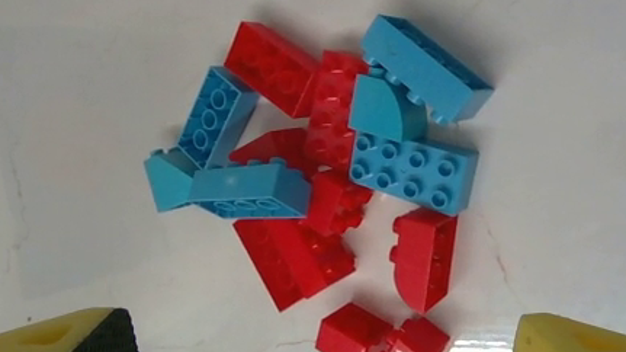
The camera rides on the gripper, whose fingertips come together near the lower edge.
[request] Along the viewing direction, how far away is the loose legos near (324, 176)? Roughly is fine.
[reply] 31 cm
[request] pointing line of jaws within 3.9 cm of the loose legos near (324, 176)
[reply] nope
